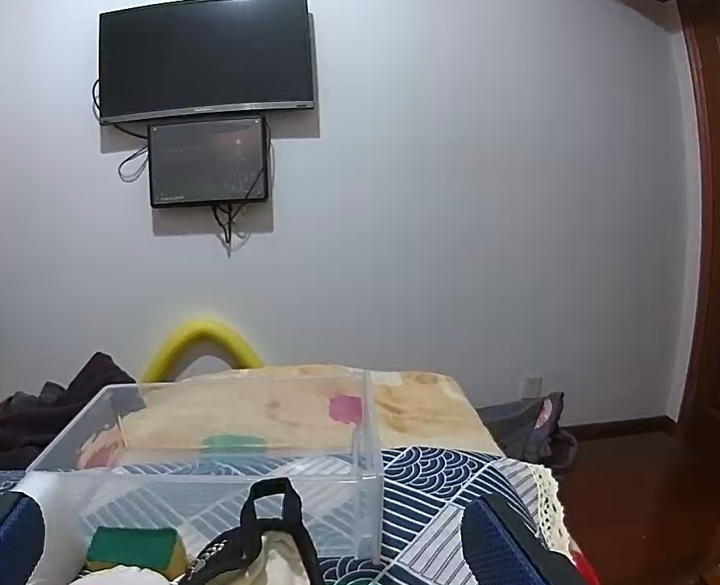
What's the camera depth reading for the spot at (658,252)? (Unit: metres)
Roughly 1.90 m.
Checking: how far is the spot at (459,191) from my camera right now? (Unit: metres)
Roughly 1.73 m.
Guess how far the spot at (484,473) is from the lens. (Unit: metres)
Roughly 0.40 m.
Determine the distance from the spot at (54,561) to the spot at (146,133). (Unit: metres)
Roughly 1.56 m.
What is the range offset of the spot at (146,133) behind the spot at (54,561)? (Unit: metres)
Roughly 1.28 m.
